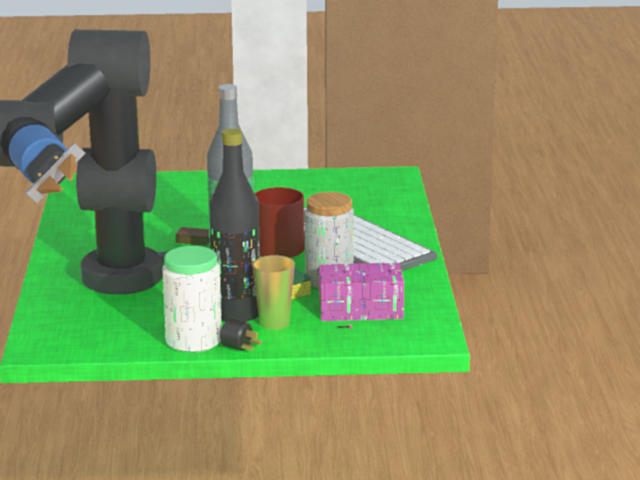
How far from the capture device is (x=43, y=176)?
8.077ft

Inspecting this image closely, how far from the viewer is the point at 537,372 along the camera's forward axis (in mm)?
4210

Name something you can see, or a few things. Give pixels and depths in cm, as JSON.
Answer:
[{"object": "box", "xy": [361, 291], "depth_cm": 267.5}, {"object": "bottle", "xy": [235, 232], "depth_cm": 262.9}]

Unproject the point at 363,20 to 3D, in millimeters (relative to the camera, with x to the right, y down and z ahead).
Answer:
(112, -565, 4453)

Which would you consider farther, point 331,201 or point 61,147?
point 331,201

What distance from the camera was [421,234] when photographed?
3011 mm

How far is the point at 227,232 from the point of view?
263.0 centimetres

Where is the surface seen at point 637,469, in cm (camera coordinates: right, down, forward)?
(69.4, 50.2, 378.4)

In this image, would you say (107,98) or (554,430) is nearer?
(107,98)

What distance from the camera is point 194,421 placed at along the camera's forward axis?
3.993m

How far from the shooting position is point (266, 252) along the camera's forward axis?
2.916m

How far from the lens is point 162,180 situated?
128.30 inches

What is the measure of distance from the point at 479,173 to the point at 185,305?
2184 mm

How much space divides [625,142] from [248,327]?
335.8 cm

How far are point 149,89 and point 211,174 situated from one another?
3490 millimetres

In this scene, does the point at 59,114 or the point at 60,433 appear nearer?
the point at 59,114

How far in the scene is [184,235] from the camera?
117.01 inches

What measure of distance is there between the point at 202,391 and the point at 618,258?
136.2cm
